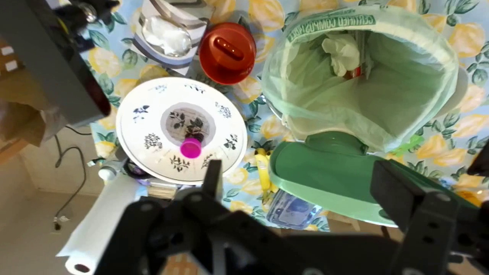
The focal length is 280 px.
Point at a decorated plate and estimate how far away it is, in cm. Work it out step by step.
Pixel: (149, 126)
Edge pixels: (121, 106), (243, 155)
Size in the image = √((243 − 121)² + (155 − 106)²) = 131 px
Actual size ≈ 33.7 cm
Depth = focal length × actual size / size in the image = 280 × 33.7 / 131 = 72.0 cm
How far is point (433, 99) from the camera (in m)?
0.459
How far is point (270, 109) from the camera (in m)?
0.731
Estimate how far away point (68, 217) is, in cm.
218.2
